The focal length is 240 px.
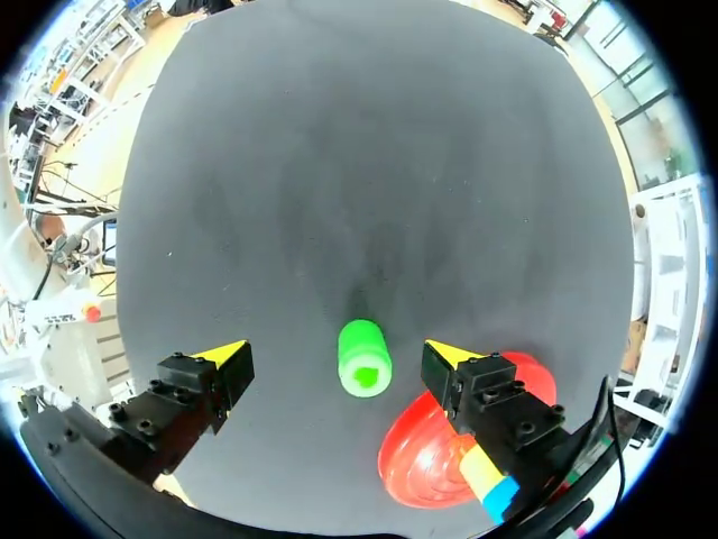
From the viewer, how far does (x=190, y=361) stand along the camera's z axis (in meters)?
0.068

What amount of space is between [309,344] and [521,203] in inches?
7.26

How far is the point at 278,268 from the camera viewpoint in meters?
0.144

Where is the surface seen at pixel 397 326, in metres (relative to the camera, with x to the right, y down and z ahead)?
(0.032, 0.040, 0.141)

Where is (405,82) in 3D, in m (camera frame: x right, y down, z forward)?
(0.048, -0.144, 0.146)

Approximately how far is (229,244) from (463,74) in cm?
24.5

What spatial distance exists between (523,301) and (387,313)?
0.352ft

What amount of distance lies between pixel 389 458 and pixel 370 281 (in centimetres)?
13.1

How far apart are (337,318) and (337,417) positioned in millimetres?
74

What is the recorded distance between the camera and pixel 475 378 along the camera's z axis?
5.8cm

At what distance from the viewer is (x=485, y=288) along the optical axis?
0.141 m

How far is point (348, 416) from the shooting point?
140 millimetres

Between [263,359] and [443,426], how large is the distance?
0.128m

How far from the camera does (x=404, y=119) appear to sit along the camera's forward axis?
0.475ft

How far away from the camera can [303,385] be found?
14.1cm

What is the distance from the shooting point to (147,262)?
0.482 feet

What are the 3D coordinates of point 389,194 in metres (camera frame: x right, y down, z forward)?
(0.028, -0.042, 0.144)

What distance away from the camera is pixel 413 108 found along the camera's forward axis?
14.5 centimetres
